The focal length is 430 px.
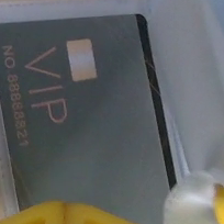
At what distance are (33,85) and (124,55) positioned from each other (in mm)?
34

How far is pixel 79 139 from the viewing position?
0.12 metres

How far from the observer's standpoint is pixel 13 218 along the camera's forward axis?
0.08 metres

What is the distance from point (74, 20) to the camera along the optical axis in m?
0.13

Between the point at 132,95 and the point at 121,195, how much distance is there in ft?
0.10

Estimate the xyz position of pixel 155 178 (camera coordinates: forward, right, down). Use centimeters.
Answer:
(14.1, 1.3, 2.1)

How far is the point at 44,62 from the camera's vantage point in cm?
11.9

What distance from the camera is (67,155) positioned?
0.12 metres

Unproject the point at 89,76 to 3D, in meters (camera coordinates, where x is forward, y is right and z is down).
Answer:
(0.128, -0.007, -0.011)

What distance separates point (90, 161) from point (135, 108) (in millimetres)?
24

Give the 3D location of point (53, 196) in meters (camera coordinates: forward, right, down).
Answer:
(0.118, -0.016, 0.023)

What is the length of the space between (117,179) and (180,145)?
0.03 metres

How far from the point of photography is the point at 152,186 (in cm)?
14.0

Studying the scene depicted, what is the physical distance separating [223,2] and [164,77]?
48 millimetres

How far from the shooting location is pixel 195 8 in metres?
0.12

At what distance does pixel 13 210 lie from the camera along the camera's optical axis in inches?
4.37

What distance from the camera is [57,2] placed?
4.83 inches
